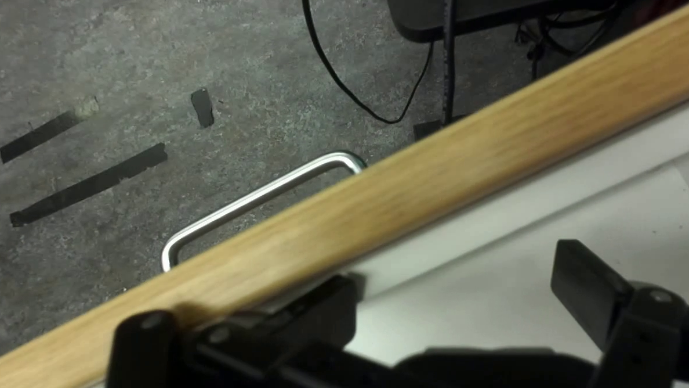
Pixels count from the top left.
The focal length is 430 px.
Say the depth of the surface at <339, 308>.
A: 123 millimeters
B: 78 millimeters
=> A: 123 millimeters
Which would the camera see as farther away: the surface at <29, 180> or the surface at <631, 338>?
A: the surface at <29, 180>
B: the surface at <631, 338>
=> A: the surface at <29, 180>
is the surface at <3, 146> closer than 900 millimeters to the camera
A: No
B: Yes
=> A: No
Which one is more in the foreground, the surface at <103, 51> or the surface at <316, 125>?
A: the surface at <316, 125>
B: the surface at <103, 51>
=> A: the surface at <316, 125>
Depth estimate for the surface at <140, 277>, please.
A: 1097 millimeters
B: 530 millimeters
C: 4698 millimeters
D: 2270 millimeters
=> A: 1097 millimeters
